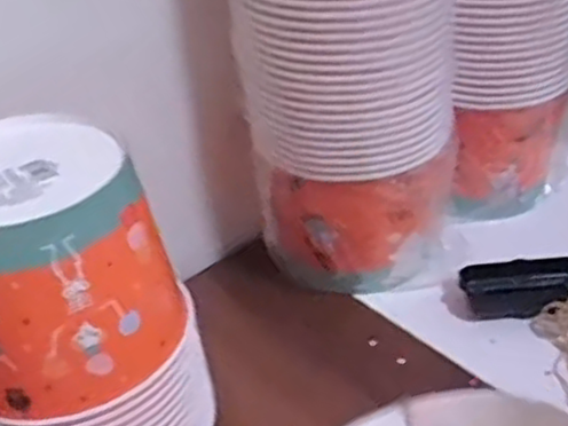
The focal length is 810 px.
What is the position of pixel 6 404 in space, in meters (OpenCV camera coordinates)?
(-0.166, 0.116, 0.502)

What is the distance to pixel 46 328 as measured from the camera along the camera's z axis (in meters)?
0.48

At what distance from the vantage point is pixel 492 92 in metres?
0.69

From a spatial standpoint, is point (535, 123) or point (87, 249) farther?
point (535, 123)

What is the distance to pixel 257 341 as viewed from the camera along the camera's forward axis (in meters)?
0.67

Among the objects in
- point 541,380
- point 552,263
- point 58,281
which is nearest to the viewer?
point 58,281

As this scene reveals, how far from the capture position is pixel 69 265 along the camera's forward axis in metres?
0.46

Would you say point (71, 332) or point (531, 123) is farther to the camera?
point (531, 123)

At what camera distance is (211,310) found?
2.250ft

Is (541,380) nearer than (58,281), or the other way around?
(58,281)

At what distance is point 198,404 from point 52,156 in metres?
0.21

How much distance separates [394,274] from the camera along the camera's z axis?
707mm

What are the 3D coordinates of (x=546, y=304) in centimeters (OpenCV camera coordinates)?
(21.9, 7.6, 66.0)

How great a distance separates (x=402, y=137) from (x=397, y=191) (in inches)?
1.67

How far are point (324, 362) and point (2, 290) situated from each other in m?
0.28

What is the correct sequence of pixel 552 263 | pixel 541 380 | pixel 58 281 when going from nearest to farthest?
pixel 58 281 < pixel 541 380 < pixel 552 263

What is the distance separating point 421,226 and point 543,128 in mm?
149

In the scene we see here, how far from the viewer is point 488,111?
69.8cm

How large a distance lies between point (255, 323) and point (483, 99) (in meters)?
0.27

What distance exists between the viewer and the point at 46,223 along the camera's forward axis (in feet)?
1.48

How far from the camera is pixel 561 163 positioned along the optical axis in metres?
0.84

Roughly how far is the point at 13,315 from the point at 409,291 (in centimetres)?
35.3

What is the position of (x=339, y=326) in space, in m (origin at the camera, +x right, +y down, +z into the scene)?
(0.047, 0.097, 0.685)
